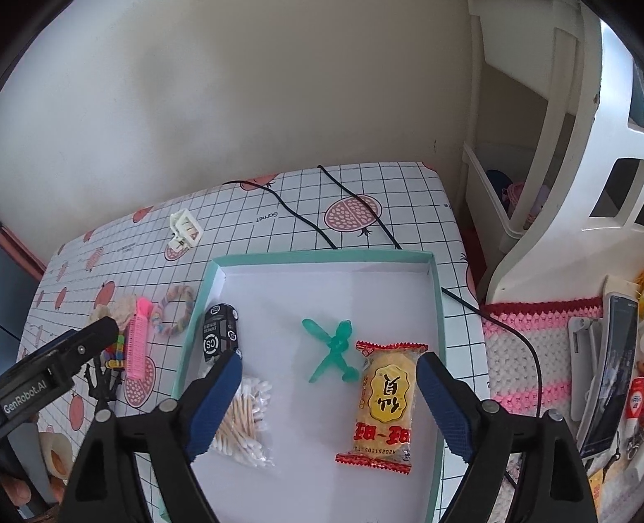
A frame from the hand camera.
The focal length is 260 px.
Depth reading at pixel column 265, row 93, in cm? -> 35
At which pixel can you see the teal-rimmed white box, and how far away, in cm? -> column 322, row 257, 24 cm
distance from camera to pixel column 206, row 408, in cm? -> 7
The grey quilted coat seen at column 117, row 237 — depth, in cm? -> No grey quilted coat in view.
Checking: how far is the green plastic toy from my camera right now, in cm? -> 20
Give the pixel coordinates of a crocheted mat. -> column 529, row 356
